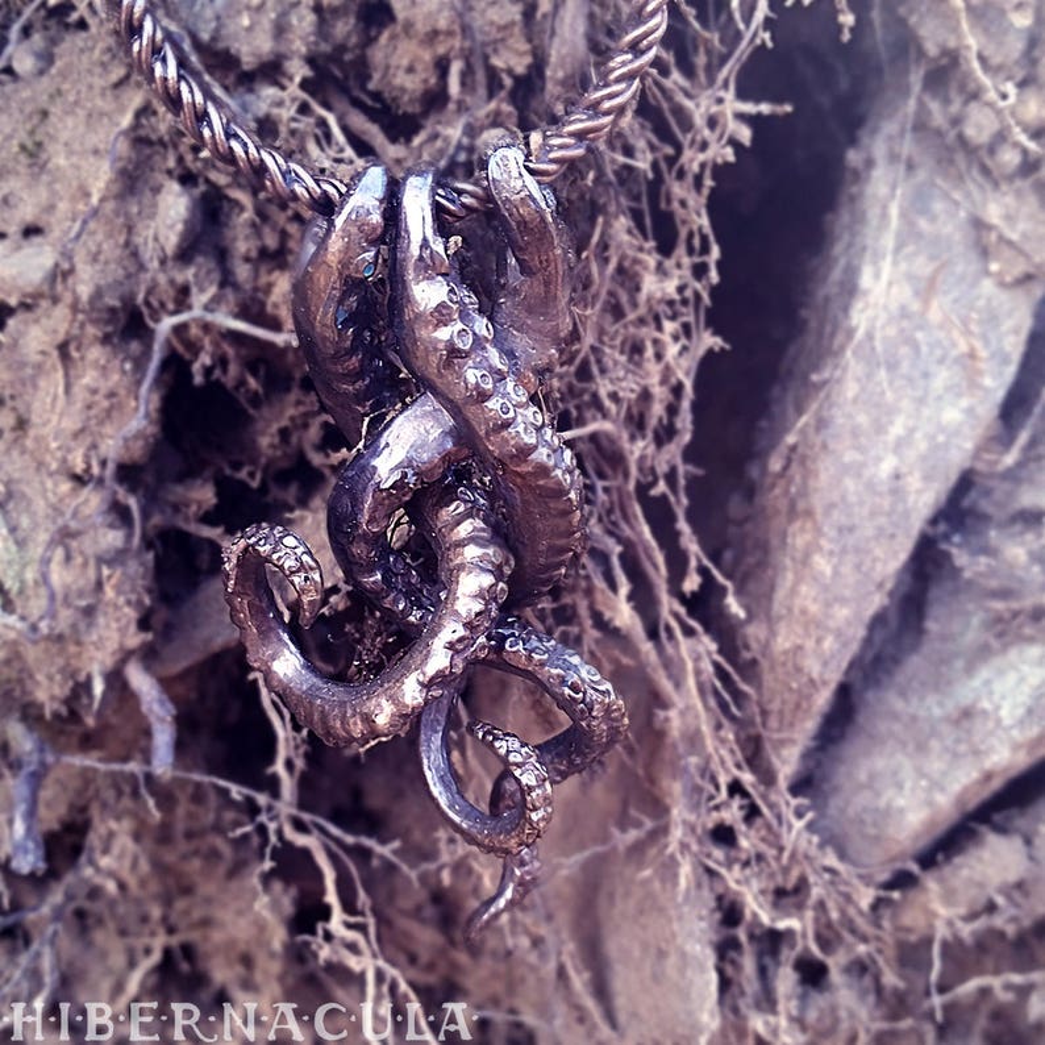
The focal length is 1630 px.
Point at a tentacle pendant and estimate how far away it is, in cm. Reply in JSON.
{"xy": [448, 495], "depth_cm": 12.1}
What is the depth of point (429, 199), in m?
0.116
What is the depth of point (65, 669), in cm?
13.8
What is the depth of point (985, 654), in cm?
14.6
